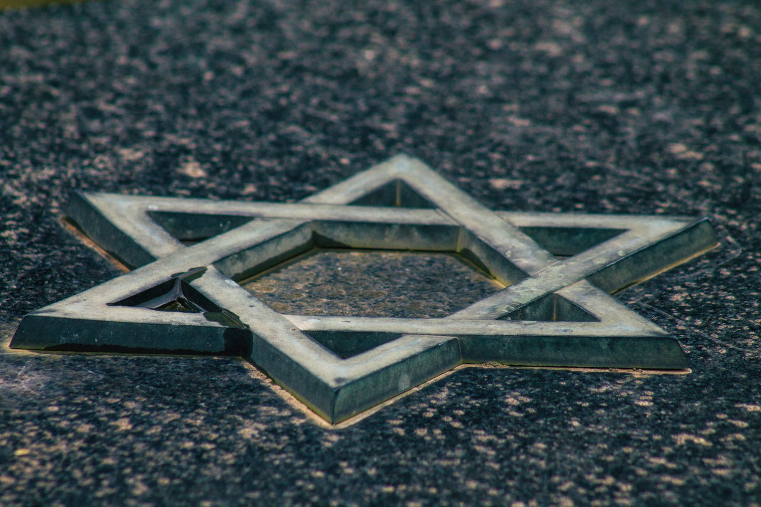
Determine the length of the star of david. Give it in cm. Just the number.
15.0
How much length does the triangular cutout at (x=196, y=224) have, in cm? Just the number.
2.5
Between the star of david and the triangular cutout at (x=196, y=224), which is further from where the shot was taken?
triangular cutout
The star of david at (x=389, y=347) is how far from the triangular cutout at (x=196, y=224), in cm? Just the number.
7.3
